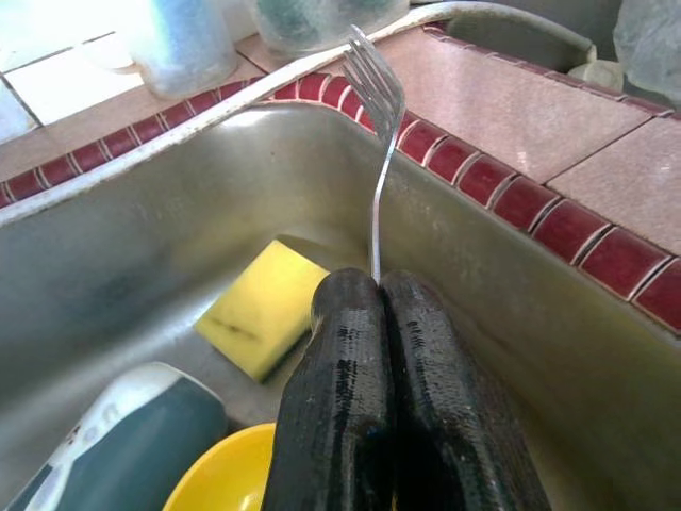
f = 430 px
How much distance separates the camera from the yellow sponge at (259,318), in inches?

Maybe 12in.

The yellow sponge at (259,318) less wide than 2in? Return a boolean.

false

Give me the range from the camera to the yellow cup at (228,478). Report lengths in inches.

The camera is 8in from the yellow cup at (228,478).

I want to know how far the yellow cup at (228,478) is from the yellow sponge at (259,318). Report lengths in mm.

Close to 114mm.

